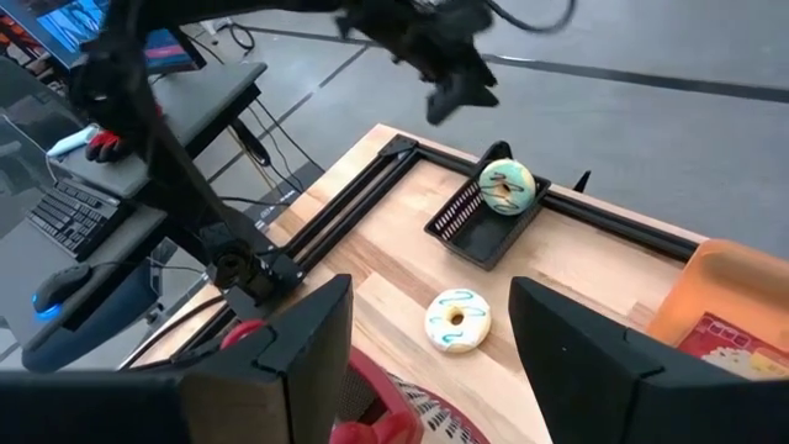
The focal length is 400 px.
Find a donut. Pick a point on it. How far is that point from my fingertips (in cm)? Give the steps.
Where the fingertips would meet: at (434, 292), depth ≈ 10.9 cm
Donut: at (459, 310), depth ≈ 52.0 cm
Ahead = object depth - fingertip depth = 52.0 - 10.9 = 41.1 cm
Right of the fingertips ≈ 7.2 cm
Down from the fingertips ≈ 9.3 cm
Total distance = √(ahead² + right² + down²) = √(41.1² + 7.2² + 9.3²) = 42.7 cm
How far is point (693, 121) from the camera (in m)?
1.581
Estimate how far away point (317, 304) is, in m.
0.086
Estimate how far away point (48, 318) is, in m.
0.794
